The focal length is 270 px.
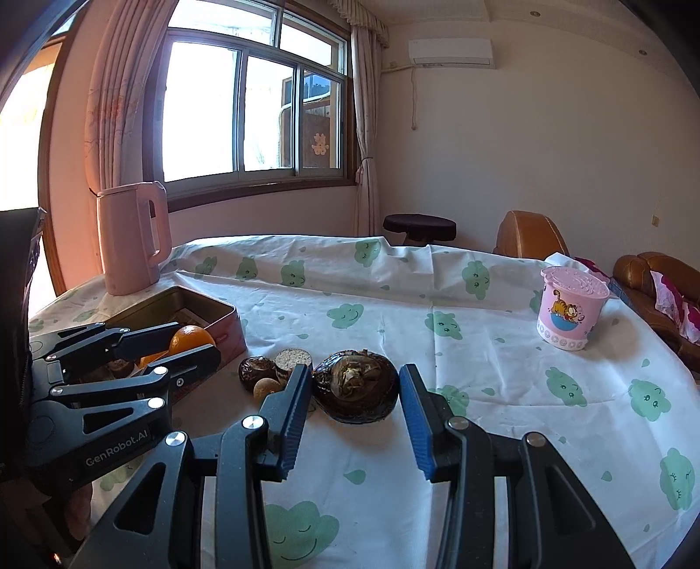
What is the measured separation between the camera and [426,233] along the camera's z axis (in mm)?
1928

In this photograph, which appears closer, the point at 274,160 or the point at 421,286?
the point at 421,286

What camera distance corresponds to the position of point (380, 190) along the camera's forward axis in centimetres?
245.7

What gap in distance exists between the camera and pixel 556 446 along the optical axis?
0.480ft

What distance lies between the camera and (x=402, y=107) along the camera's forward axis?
2024 millimetres

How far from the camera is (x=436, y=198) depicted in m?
2.246

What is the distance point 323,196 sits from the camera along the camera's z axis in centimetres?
195.9

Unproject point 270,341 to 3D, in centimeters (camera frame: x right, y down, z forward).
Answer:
(-9.1, 4.4, 28.4)

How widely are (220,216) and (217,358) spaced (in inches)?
54.38

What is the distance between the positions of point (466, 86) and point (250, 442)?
2.724 metres

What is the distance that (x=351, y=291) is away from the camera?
0.399 m

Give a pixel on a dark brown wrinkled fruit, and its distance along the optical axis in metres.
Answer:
(355, 385), 0.109 metres

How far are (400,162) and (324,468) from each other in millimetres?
2588

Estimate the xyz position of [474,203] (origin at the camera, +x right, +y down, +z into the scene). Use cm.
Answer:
(107.3, -86.3, 208.9)

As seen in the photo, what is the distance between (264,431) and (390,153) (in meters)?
2.667

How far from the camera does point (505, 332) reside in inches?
11.89

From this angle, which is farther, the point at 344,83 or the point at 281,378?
the point at 344,83

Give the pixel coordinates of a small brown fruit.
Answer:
(267, 389)

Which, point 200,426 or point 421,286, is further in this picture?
point 421,286

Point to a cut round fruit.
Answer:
[295, 360]
